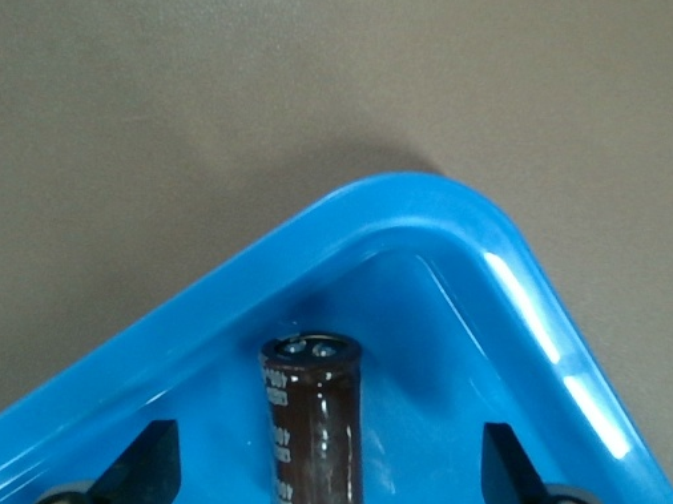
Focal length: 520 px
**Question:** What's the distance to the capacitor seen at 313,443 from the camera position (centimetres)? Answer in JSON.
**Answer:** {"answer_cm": 13.9}

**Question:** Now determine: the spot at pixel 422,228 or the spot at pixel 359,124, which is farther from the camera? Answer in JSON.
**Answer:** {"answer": "spot at pixel 359,124"}

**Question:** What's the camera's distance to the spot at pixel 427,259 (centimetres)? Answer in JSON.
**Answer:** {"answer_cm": 15.6}

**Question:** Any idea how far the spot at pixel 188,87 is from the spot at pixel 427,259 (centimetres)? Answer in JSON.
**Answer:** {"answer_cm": 8.8}

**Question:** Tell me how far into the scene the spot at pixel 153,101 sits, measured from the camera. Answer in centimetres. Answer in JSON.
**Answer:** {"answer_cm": 15.6}

